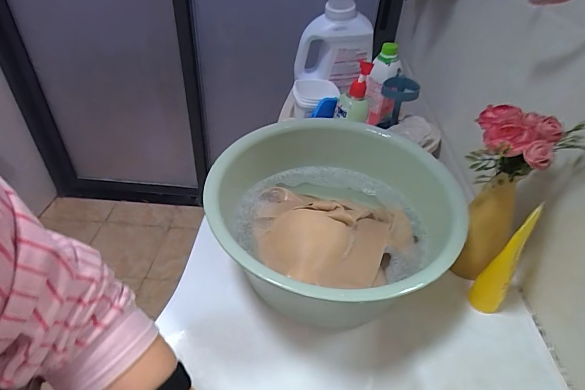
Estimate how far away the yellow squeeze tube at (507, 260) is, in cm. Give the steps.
Edge pixels: (542, 203), (479, 312)
True size ≈ 14.6 cm
Apparent size = √((542 - 479)² + (312 - 203)²) = 126 px
Focal length ≈ 380 px
Distance from the camera = focal length · true size / apparent size = 380 · 14.6 / 126 = 44.0 cm
